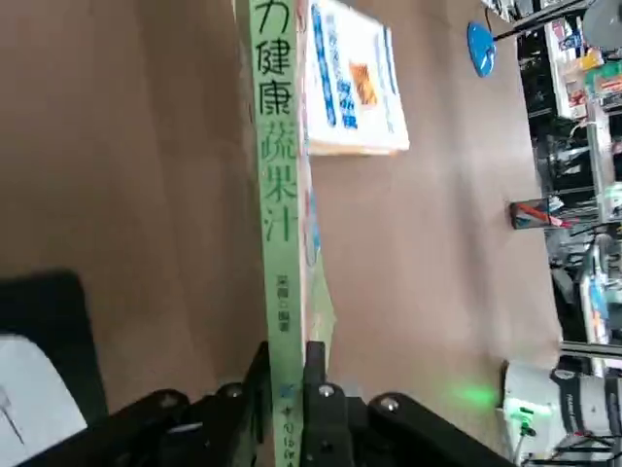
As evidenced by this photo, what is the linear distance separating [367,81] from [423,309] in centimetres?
35.9

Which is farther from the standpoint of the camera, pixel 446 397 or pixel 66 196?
pixel 446 397

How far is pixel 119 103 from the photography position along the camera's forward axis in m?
0.285

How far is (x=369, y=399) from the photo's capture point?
1.562 ft

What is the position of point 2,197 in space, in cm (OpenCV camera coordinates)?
(-18.9, -2.5, 22.7)

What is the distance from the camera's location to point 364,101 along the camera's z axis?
0.457 metres

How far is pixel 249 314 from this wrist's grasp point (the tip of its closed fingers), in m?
0.205

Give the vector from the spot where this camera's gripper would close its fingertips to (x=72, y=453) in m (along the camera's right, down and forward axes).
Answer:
(-0.045, -0.003, -0.072)

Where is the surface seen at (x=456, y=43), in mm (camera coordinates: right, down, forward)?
(336, -457, 874)

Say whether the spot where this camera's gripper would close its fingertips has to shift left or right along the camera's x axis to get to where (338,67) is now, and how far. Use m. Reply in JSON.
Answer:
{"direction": "right", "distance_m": 0.038}

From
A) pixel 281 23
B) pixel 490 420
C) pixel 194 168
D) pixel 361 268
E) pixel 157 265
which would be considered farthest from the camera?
pixel 490 420

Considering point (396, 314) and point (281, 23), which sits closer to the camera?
point (281, 23)

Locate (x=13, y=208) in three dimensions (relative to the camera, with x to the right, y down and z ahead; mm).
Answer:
(-185, -19, 231)

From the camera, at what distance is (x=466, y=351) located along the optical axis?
2.358ft

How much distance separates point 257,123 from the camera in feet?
0.353

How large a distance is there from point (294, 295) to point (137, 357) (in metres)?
0.211

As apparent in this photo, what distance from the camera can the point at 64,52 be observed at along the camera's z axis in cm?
26.1

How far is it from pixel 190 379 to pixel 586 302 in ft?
7.904

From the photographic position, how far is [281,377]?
0.412 feet

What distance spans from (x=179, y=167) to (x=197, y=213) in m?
0.041

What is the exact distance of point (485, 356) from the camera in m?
0.794

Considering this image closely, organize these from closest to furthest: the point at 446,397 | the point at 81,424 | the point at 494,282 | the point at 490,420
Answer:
the point at 81,424 < the point at 446,397 < the point at 490,420 < the point at 494,282

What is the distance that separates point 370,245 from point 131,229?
0.319m

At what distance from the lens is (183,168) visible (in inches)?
12.59

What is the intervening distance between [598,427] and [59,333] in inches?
36.51

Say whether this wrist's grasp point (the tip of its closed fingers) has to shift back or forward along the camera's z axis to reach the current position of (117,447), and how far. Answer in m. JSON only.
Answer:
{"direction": "back", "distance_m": 0.069}

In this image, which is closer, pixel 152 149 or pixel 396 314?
pixel 152 149
